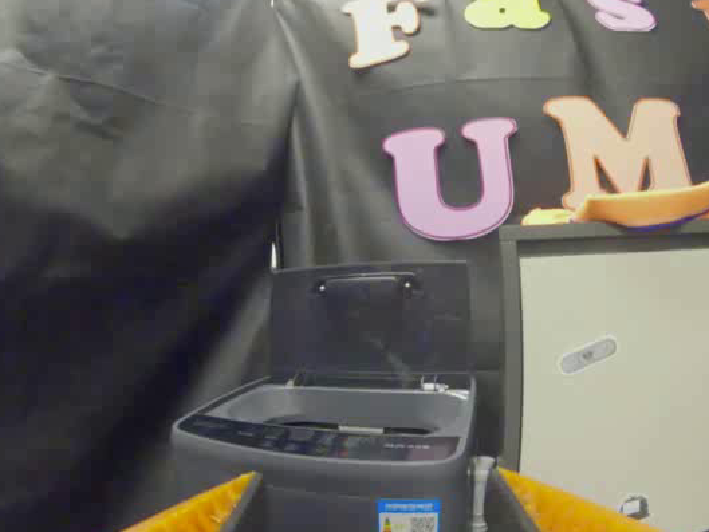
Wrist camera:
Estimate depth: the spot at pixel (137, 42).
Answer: Depth: 25 in.
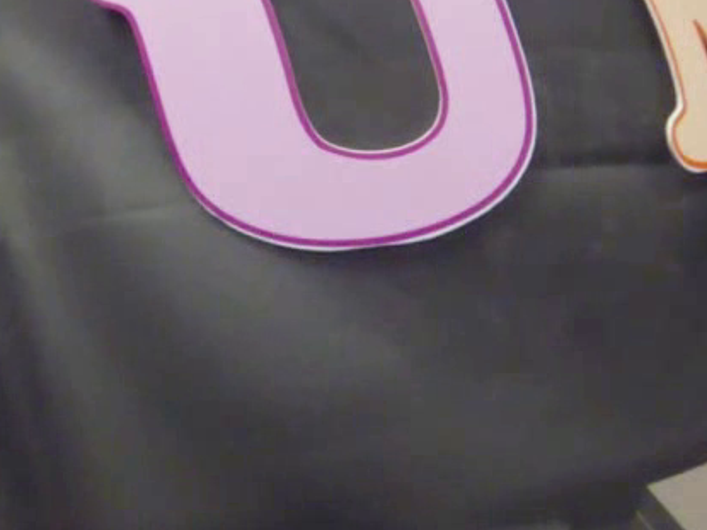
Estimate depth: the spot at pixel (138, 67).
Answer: Depth: 15 in.
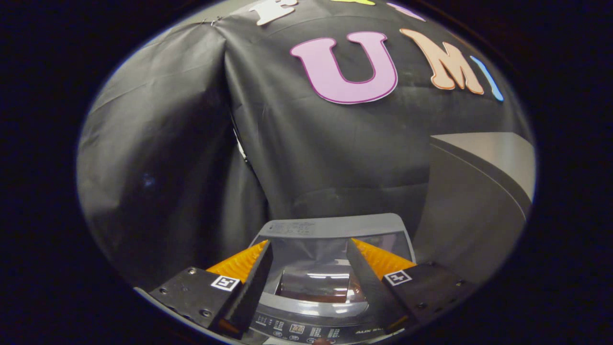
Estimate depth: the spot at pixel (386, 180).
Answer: Depth: 12 in.
